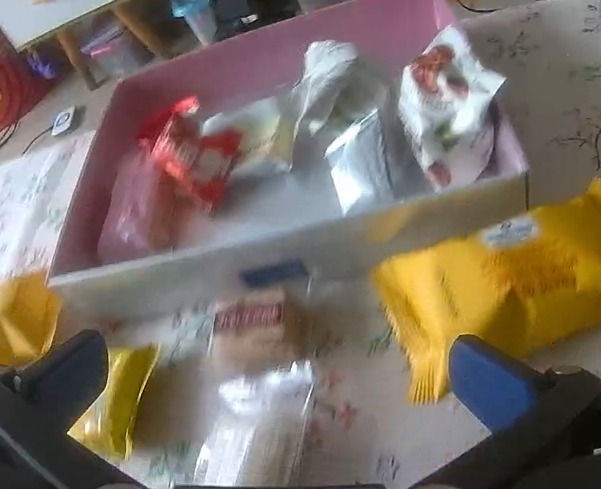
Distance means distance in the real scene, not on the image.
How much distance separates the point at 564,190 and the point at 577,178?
0.036 ft

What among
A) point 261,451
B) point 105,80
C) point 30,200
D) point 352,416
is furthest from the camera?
point 105,80

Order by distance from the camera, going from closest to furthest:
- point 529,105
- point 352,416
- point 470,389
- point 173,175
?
point 470,389, point 352,416, point 529,105, point 173,175

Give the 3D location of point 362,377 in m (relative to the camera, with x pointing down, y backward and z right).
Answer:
(0.059, -0.235, 0.027)

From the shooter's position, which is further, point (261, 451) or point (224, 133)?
point (224, 133)

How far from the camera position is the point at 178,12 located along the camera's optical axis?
1.059 meters

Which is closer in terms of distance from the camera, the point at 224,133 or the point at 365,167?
the point at 365,167

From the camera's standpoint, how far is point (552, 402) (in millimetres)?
80

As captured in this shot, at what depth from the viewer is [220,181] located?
32.4 centimetres

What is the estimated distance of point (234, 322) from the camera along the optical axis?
25.0cm

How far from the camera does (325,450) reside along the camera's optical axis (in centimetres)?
22.0

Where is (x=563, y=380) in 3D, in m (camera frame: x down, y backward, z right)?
(0.025, -0.088, 0.047)

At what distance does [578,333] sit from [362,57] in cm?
18.0

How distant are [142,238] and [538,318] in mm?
211

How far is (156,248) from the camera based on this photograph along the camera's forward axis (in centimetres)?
30.2

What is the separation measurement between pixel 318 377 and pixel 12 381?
0.170 metres

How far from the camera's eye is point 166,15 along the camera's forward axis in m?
1.121

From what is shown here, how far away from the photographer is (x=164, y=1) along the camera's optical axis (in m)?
1.095

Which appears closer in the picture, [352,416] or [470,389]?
[470,389]

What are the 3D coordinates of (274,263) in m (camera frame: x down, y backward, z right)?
(0.009, -0.256, -0.012)

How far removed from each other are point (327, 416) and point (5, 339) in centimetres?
20.1

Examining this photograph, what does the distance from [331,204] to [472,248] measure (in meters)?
0.109

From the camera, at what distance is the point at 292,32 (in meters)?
0.363
